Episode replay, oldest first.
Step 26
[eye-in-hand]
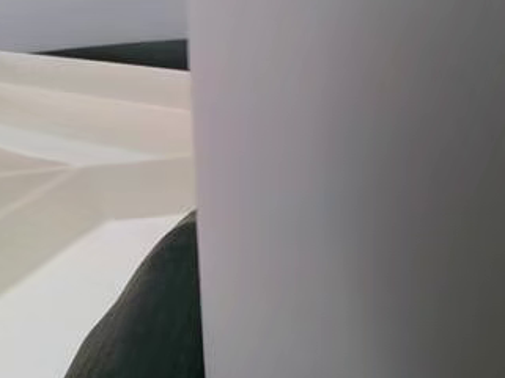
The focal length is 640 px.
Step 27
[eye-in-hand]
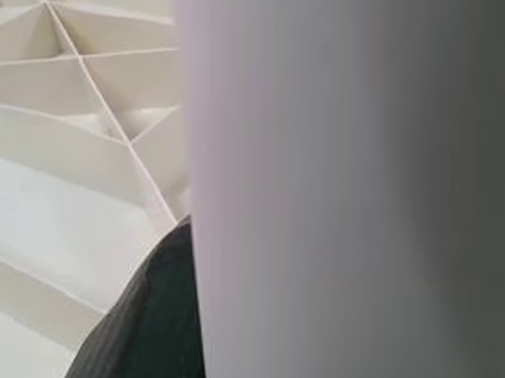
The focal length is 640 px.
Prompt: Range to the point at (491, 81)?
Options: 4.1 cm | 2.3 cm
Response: 4.1 cm

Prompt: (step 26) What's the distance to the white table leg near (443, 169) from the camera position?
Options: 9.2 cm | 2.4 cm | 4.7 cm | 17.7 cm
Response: 4.7 cm

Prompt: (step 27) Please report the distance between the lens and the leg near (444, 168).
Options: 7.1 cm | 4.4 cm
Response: 4.4 cm

